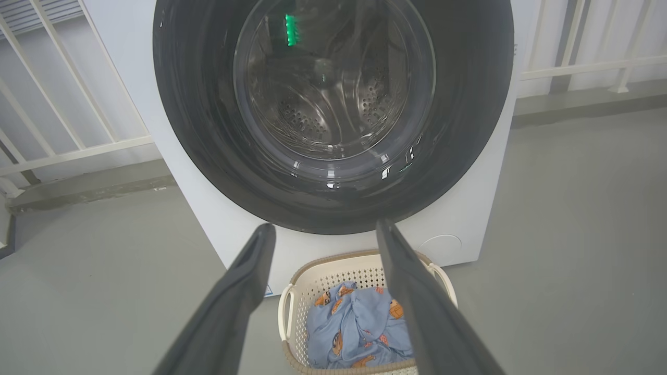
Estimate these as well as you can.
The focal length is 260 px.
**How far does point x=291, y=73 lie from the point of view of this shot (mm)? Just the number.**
401

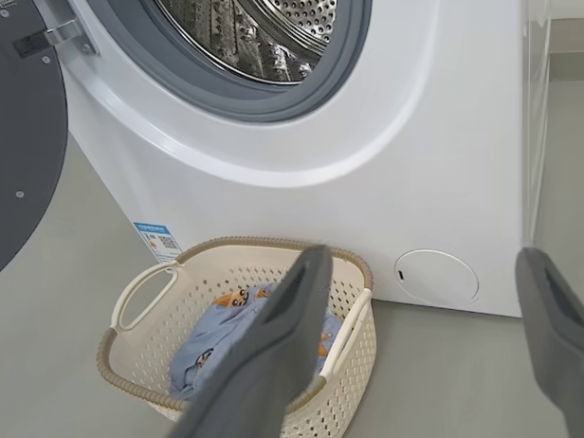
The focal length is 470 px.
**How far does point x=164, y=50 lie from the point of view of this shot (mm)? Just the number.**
567

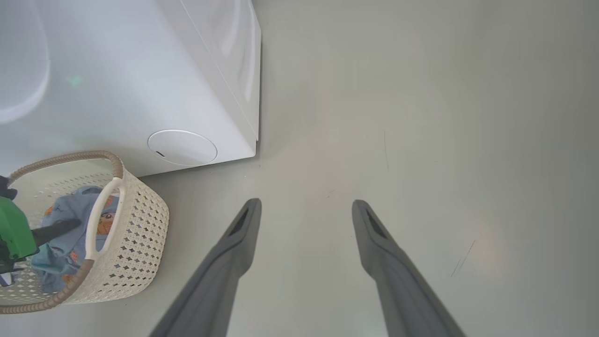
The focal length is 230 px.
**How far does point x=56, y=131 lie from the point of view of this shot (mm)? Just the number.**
321

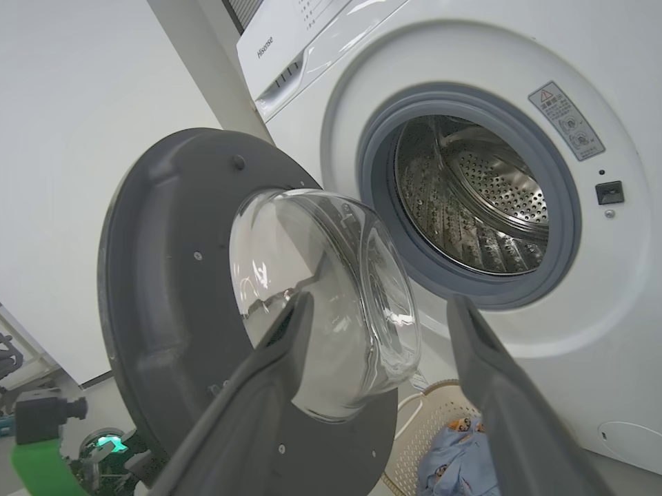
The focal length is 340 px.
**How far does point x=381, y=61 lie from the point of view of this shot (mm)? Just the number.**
382

